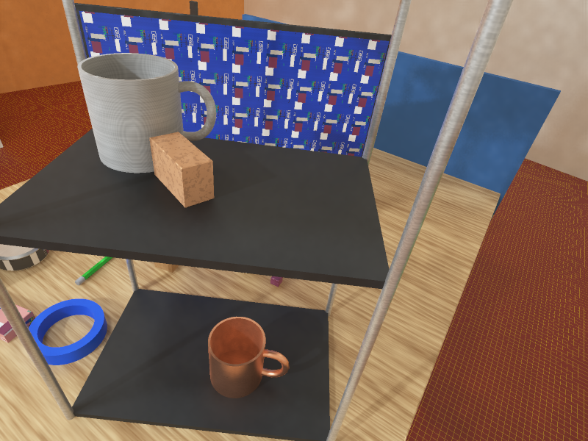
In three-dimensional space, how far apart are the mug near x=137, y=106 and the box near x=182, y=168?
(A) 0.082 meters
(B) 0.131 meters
A
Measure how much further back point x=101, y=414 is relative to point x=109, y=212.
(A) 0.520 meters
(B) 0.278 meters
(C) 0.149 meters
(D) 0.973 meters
C
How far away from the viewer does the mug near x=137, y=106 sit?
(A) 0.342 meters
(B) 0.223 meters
A
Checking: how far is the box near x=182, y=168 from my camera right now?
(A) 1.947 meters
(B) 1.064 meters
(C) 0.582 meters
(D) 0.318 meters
D
